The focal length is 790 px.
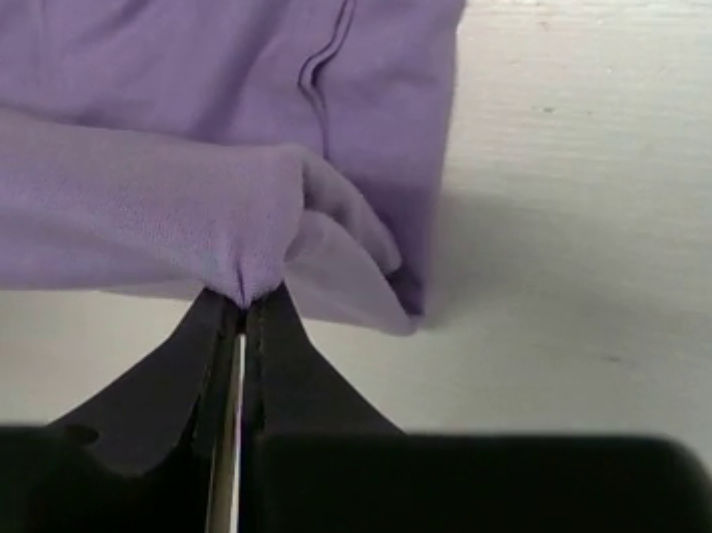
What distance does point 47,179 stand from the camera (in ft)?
0.462

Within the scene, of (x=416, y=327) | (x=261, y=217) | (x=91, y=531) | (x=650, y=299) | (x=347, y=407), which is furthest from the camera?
(x=416, y=327)

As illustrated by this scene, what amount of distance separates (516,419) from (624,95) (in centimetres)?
13.3

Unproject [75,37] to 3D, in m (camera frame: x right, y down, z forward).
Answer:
(-0.128, -0.104, 0.340)

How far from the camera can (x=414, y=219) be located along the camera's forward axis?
1.030ft

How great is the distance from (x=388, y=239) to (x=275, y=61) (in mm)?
87

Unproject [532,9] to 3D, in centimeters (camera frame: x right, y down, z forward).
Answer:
(6.3, -9.3, 28.2)

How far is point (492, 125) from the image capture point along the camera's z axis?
29.7cm

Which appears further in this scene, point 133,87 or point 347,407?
point 133,87

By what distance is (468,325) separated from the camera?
32.2 cm

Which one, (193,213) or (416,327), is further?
(416,327)

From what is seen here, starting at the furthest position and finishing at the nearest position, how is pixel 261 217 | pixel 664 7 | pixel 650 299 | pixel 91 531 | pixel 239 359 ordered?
pixel 650 299
pixel 664 7
pixel 261 217
pixel 239 359
pixel 91 531

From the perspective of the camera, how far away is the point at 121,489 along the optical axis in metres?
0.043

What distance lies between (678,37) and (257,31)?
0.156m

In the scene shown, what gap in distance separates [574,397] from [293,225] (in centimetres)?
21.4

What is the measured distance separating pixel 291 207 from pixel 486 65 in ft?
0.588

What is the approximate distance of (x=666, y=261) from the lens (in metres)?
0.292

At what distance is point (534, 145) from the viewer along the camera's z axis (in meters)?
0.295

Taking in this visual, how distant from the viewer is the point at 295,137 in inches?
12.63

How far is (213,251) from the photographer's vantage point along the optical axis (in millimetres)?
129

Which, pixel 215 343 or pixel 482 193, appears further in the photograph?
pixel 482 193

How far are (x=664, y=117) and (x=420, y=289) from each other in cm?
11.0

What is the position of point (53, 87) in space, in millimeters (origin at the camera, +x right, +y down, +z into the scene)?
(-141, -84, 351)
